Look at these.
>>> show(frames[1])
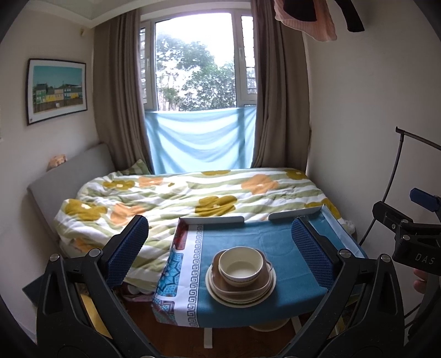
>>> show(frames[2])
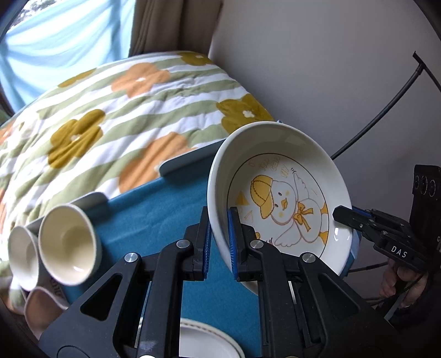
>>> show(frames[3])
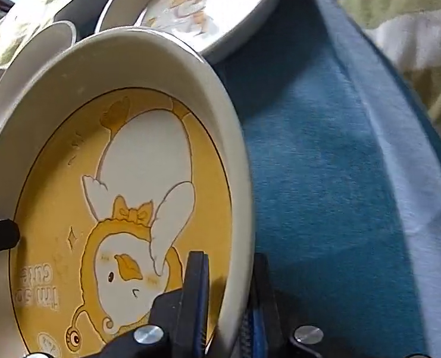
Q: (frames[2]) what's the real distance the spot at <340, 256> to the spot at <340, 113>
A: 64.5 cm
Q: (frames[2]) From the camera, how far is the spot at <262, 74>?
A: 79.4 cm
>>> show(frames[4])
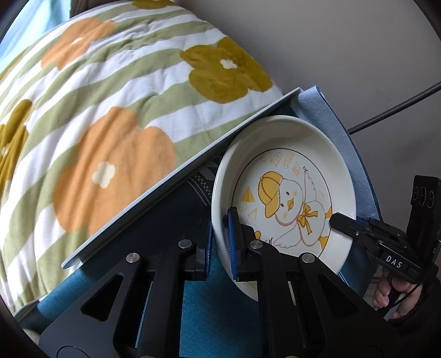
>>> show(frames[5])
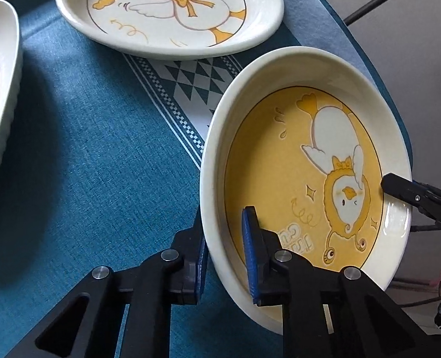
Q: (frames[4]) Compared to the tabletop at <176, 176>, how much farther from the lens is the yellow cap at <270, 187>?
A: 4.8 cm
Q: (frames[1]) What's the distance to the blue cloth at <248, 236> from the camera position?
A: 60.2 cm
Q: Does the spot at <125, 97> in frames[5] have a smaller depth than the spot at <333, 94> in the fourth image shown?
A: yes
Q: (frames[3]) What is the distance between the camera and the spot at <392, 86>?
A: 13.3 cm
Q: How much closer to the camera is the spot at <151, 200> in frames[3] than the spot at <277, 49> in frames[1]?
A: 109.7 cm
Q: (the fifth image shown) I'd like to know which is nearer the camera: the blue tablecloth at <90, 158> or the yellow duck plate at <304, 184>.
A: the blue tablecloth
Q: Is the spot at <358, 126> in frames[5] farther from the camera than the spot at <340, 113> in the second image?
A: no
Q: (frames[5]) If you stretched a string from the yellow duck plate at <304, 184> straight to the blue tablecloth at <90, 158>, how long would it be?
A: 13.7 cm
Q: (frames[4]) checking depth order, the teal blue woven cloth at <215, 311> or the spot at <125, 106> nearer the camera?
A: the teal blue woven cloth at <215, 311>
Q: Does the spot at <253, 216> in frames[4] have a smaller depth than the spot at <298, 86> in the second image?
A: yes
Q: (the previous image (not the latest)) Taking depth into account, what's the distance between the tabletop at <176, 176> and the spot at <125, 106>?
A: 30.5 cm
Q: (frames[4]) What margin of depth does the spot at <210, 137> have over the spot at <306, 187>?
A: 19.1 cm
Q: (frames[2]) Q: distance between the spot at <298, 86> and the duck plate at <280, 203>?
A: 72.2 cm
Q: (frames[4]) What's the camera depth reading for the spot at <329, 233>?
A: 15.6 cm
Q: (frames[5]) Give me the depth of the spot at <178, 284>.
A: 7.2 cm
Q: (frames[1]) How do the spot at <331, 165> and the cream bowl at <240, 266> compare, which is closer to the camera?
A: the cream bowl at <240, 266>
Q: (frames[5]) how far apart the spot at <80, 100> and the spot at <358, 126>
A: 21.3 cm
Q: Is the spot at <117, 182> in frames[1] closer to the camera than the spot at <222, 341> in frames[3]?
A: no
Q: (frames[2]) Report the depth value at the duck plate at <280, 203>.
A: 15.2 cm
